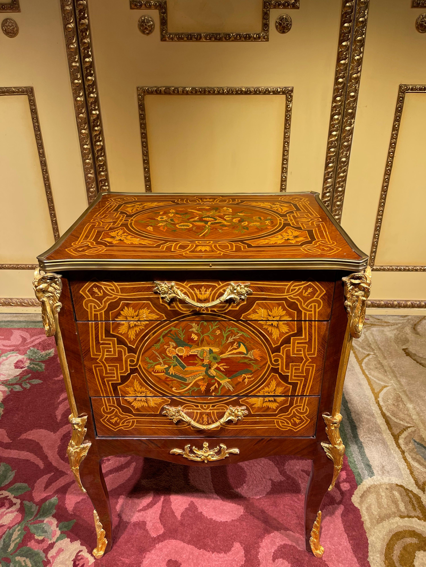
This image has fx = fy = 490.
From where the picture was taken, the marquetry chest of drawers is about 0.801m away.
The marquetry chest of drawers near (204,334) lies at a distance from the upper drawer near (203,292) of about 0.076m.
The camera is separated from point (278,276) by 0.759m.
The range from the camera to the inlaid tabletop is 0.856m.
From where the picture was taken, point (325,334) is about 0.796m away.
The real-world distance between point (354,275) and the inlaid tabletop near (204,233) is approximately 0.267m.
